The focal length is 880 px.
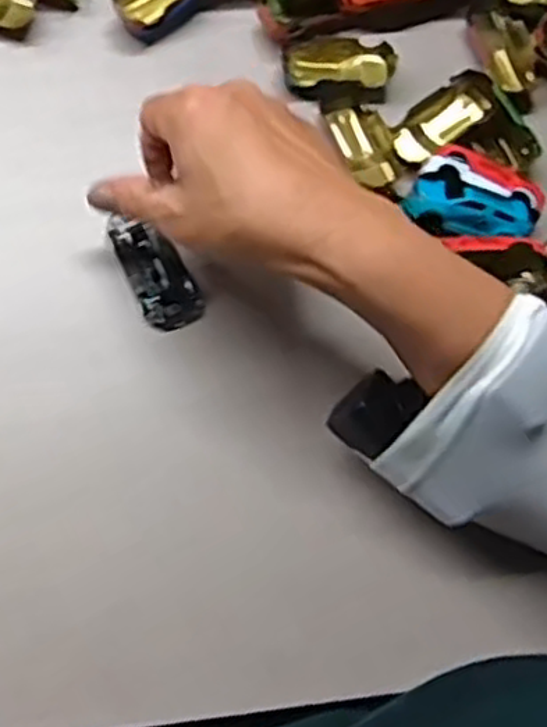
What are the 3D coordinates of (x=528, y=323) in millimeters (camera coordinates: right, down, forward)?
(100, -18, 368)

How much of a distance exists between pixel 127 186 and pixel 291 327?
11.1 cm

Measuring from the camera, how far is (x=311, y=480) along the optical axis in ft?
1.41

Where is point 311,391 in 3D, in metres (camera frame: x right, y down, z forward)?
(0.017, 0.012, 0.441)

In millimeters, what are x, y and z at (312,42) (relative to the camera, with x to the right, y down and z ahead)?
(22, -185, 494)

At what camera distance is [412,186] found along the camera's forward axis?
478 mm

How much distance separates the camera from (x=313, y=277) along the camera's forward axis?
0.36 meters

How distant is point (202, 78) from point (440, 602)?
29.9 cm

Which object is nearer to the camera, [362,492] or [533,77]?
[362,492]

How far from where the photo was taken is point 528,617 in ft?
1.37

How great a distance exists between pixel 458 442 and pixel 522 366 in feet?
0.14

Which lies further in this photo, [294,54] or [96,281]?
[294,54]

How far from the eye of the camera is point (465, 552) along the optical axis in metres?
0.42

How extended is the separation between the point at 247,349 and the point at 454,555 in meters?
0.13

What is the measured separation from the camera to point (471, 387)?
1.192 feet

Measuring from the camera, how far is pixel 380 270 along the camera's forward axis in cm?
35.1

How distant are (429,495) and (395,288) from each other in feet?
0.34

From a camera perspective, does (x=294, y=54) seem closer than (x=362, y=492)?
No

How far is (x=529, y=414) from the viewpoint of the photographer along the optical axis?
1.192ft

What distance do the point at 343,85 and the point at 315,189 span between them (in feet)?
0.51

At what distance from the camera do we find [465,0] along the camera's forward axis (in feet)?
1.70
